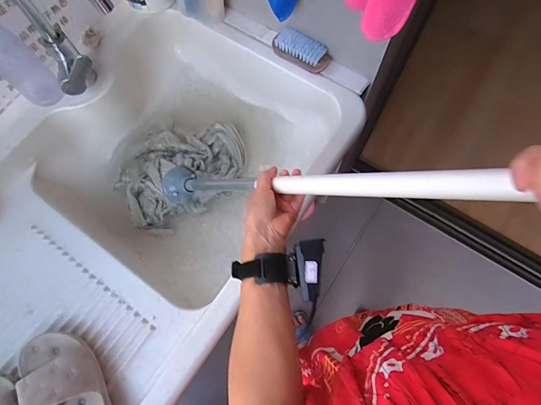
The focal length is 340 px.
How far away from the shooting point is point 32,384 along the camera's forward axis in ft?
1.642

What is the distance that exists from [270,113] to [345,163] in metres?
0.572

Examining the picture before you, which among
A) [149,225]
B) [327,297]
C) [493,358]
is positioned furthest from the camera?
[327,297]

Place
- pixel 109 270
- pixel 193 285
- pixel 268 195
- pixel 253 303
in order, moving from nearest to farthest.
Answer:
pixel 253 303
pixel 268 195
pixel 109 270
pixel 193 285

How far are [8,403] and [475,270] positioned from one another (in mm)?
1451

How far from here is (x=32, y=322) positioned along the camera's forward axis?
0.605 m

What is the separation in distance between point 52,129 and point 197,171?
1.063ft

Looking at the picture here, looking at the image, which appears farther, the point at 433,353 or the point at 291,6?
the point at 291,6

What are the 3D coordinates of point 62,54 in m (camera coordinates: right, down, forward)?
(-0.390, -0.278, 0.632)

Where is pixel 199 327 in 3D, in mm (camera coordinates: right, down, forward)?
(-116, 204, 550)

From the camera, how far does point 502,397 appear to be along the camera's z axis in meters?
0.203

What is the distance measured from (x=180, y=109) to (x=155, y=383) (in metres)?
0.620

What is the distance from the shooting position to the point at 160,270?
695 millimetres

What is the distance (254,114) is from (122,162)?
33.4 centimetres

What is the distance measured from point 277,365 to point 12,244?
0.599 metres

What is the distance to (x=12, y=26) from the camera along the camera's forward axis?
62.9 cm

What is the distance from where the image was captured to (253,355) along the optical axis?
13.95 inches

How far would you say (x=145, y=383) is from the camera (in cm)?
53.4

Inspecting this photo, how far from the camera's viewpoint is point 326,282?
4.542ft

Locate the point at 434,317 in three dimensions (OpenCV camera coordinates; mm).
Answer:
(207, 145, 425)

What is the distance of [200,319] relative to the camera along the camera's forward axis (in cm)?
55.7

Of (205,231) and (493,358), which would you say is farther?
(205,231)

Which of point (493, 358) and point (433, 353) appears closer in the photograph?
point (493, 358)
